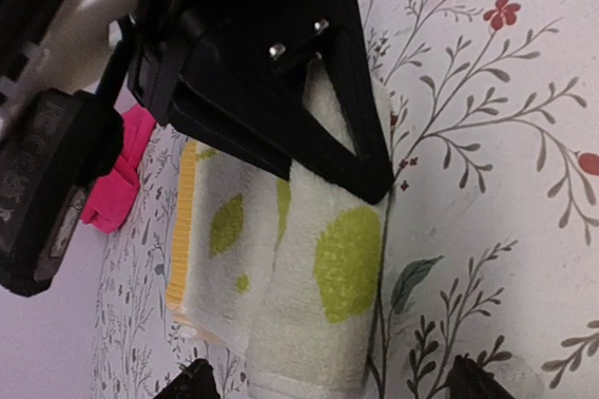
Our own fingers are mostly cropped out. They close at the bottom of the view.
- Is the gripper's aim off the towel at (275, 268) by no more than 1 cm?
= no
